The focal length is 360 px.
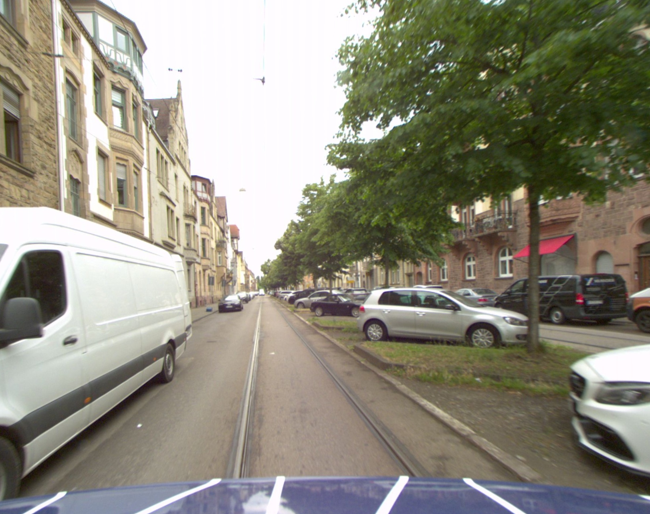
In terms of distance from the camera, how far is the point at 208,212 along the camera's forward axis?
41.7 m

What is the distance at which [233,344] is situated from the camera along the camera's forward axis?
11.3 meters

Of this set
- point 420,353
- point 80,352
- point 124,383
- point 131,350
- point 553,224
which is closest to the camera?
point 80,352

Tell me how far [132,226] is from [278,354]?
11367mm

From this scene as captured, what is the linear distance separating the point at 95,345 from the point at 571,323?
17040mm

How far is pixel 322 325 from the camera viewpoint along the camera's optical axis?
568 inches

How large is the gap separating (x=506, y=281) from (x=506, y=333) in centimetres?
1804

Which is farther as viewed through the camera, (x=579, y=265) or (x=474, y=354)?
(x=579, y=265)

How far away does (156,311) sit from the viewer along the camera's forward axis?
5.77 meters

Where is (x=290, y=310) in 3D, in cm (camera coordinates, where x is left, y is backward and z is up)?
(273, -2754, -410)

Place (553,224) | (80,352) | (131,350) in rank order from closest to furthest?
(80,352) → (131,350) → (553,224)

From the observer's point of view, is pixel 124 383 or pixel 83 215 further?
pixel 83 215

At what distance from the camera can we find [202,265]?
3842cm

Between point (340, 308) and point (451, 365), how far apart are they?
1184 centimetres

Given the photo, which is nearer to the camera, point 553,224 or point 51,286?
point 51,286

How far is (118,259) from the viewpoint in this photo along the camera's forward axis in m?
4.79

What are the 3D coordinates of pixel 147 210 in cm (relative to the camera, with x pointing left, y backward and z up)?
(1044, -2056, 269)

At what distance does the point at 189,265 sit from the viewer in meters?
31.9

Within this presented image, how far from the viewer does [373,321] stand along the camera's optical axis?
9685 mm

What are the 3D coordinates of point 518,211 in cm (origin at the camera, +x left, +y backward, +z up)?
(-1128, -2362, 253)

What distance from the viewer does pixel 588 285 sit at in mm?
13523

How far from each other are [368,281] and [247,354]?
4487 cm

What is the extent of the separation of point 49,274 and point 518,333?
336 inches
